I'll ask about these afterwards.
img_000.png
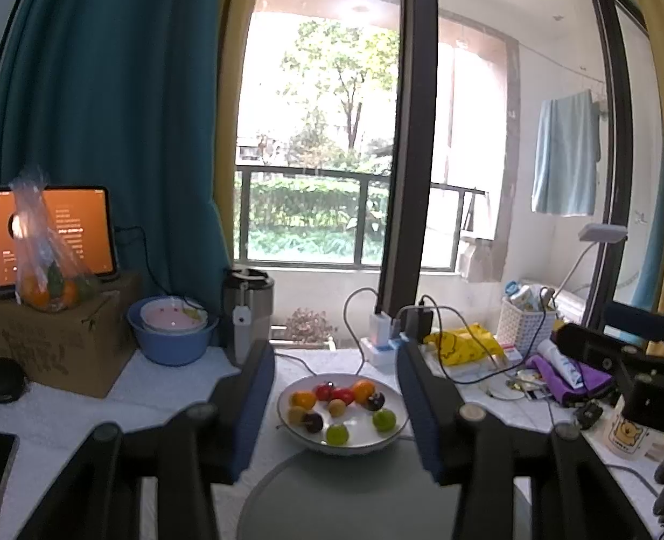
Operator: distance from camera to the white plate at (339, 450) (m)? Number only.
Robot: 0.339
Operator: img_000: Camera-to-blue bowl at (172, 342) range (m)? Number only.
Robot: 0.463
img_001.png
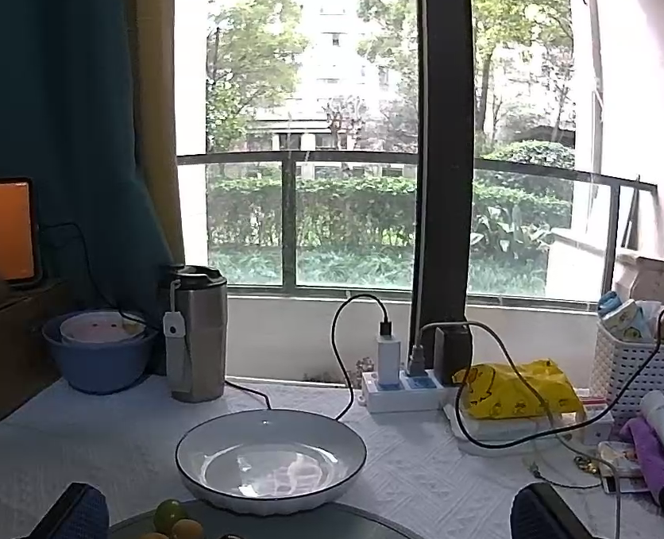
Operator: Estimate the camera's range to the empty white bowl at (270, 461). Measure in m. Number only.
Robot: 0.445
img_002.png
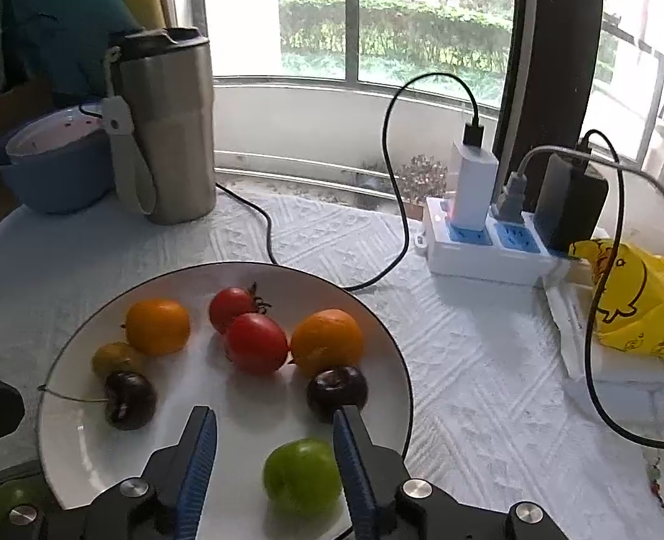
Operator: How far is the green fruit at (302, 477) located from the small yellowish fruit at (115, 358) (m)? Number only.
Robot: 0.110
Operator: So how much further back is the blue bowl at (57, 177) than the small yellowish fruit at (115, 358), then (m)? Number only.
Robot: 0.107
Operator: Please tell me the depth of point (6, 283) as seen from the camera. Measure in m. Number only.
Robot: 0.237
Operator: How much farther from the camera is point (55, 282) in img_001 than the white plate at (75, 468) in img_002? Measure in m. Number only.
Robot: 0.518
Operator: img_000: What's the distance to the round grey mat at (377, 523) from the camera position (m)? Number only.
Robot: 0.260
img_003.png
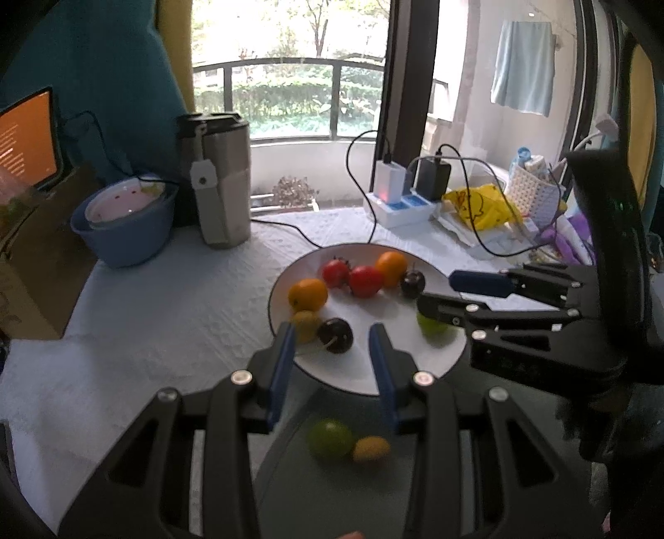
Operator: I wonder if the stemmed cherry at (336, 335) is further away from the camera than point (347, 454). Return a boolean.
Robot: True
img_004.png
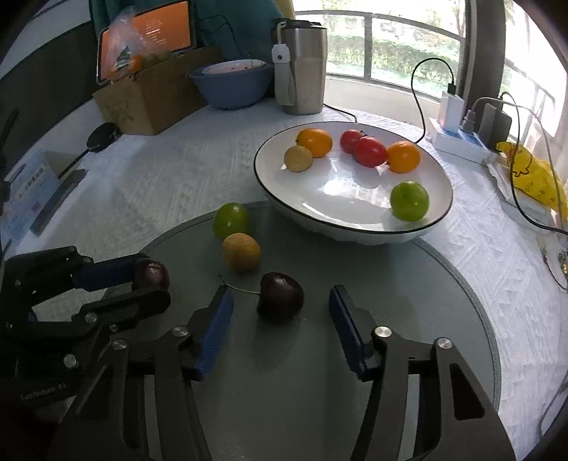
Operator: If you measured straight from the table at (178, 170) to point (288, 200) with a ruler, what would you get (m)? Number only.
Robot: 0.156
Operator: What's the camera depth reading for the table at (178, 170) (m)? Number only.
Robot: 0.239
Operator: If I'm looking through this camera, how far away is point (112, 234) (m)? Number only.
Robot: 0.182
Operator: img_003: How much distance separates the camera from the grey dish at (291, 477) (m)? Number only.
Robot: 0.124
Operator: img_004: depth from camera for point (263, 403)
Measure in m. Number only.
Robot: 0.090
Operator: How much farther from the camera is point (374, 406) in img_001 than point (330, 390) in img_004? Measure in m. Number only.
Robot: 0.480
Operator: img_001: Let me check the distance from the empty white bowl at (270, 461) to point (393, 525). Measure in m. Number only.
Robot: 0.144
